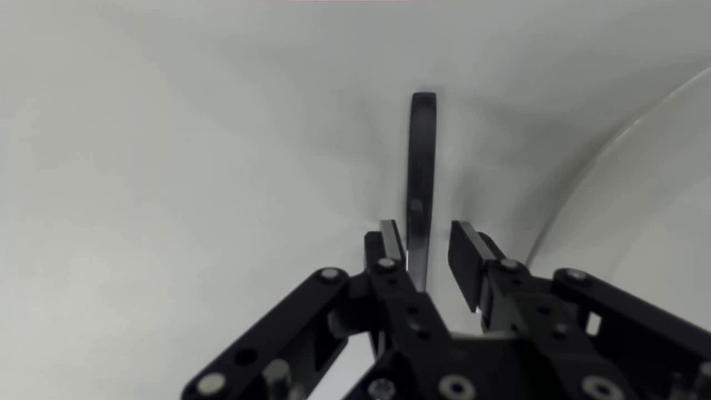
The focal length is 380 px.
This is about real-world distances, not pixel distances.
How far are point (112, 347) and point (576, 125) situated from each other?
0.25 meters

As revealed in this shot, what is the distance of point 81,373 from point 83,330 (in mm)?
28

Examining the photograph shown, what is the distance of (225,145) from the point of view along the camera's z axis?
0.17 metres

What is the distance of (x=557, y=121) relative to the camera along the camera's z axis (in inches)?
6.32

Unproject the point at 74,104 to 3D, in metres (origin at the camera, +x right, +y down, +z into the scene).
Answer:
(-0.121, -0.042, 0.168)

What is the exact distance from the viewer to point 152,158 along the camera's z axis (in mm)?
173

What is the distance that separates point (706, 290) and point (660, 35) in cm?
11.6

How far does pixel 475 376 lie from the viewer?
0.239 feet

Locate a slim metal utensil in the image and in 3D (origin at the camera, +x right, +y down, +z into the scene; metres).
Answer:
[422,150], at (0.031, -0.021, 0.161)

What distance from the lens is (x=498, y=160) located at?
0.545 ft

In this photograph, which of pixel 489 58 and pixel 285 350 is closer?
pixel 285 350

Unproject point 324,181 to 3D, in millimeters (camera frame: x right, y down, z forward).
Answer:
(-12, -8, 172)

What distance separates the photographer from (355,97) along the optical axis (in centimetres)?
16.2

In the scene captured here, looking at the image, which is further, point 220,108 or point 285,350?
point 220,108

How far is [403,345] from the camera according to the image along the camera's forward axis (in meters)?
0.08

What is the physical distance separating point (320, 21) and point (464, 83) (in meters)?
0.06

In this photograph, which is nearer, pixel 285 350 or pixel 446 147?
pixel 285 350

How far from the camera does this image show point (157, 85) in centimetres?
16.4
